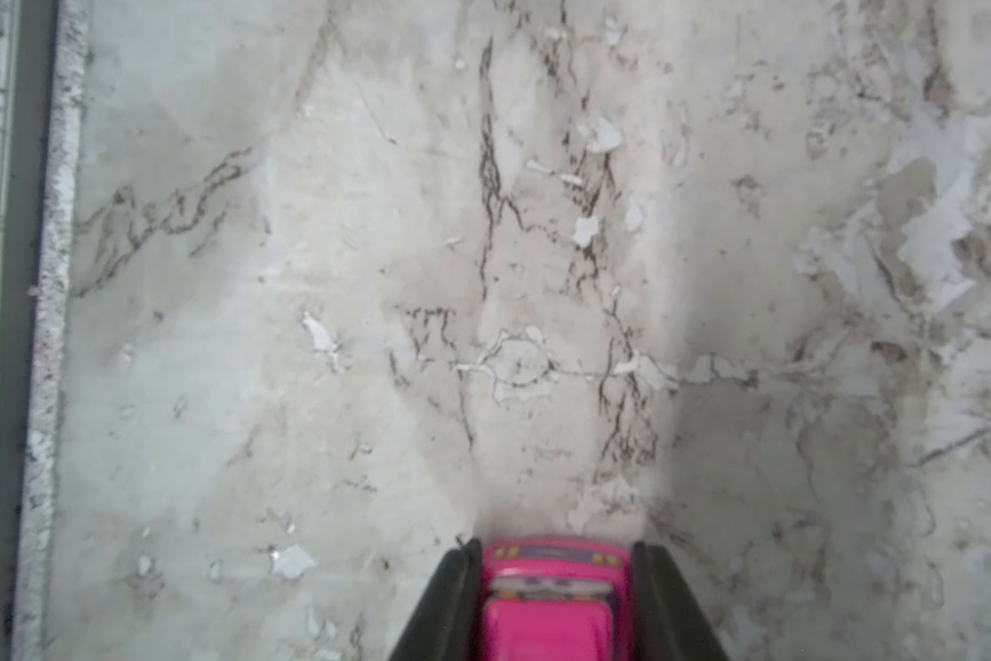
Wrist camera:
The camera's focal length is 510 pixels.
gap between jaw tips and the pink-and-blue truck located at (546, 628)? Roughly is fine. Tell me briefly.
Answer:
The separation between the fingertips and the pink-and-blue truck located at (546, 628) measures 0.02 meters.
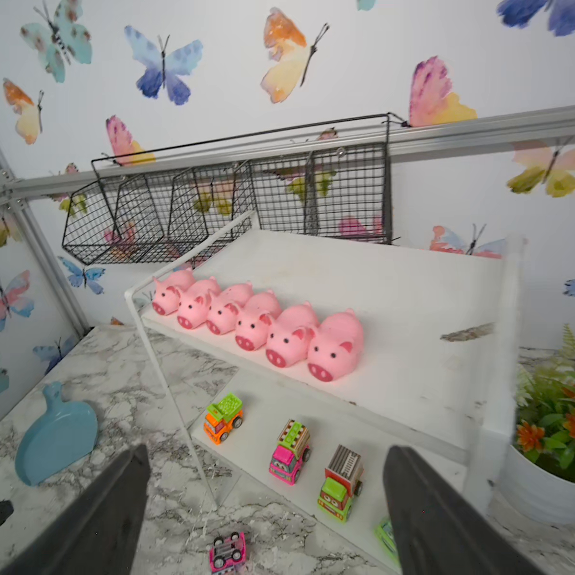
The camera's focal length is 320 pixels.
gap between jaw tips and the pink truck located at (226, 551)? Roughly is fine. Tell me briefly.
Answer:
The separation between the fingertips and the pink truck located at (226, 551) measures 0.44 meters.
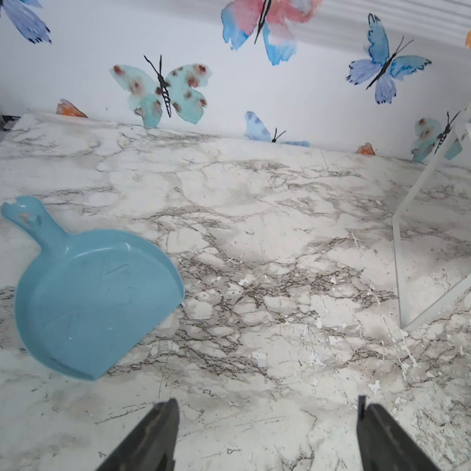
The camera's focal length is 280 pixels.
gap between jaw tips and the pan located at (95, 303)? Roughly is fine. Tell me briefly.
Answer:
The separation between the fingertips and the pan located at (95, 303) measures 0.26 meters.
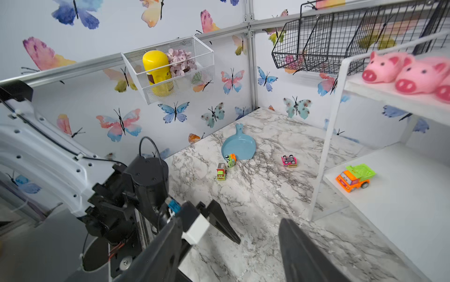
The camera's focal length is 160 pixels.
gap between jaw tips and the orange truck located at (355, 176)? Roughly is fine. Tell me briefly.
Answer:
The separation between the fingertips and the orange truck located at (355, 176) measures 0.27 meters.
